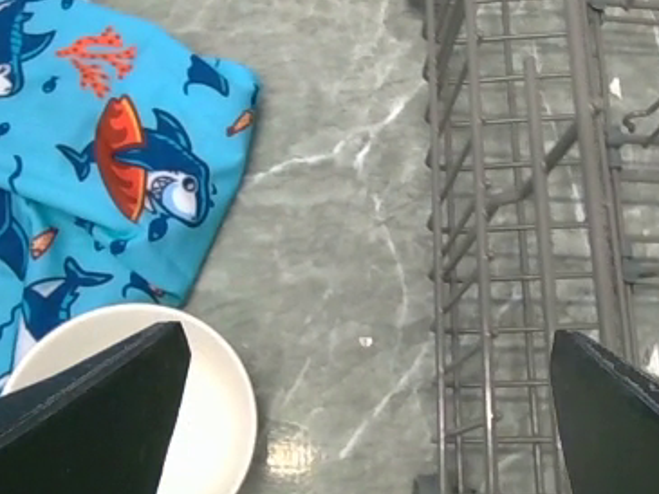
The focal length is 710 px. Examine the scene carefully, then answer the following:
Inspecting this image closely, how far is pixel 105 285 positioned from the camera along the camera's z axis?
38.7cm

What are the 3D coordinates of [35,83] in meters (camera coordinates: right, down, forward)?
(-0.164, -0.091, 0.411)

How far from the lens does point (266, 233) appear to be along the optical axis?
43.2cm

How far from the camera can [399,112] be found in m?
0.465

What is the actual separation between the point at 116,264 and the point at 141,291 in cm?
2.0

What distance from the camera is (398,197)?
444 millimetres

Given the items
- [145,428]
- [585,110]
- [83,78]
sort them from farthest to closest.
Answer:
[83,78] → [585,110] → [145,428]

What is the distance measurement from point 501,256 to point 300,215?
0.127 m

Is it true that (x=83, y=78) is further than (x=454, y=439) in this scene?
Yes

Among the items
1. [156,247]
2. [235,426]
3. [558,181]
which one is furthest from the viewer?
[558,181]

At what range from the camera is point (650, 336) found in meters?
0.418

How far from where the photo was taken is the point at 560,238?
1.441 feet

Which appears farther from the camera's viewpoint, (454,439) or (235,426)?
(454,439)

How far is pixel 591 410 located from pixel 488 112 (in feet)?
1.223

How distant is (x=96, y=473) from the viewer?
109mm

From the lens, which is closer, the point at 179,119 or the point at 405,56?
the point at 179,119

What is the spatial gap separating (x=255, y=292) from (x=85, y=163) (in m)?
0.116

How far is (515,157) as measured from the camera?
0.453 m

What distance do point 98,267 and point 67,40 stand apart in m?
0.140

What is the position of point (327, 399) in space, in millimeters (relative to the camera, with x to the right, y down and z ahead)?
(-1, 86, 399)

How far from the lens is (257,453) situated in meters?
0.387

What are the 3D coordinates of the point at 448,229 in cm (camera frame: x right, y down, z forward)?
(7.3, -1.0, 42.7)

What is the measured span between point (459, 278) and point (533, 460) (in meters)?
0.114
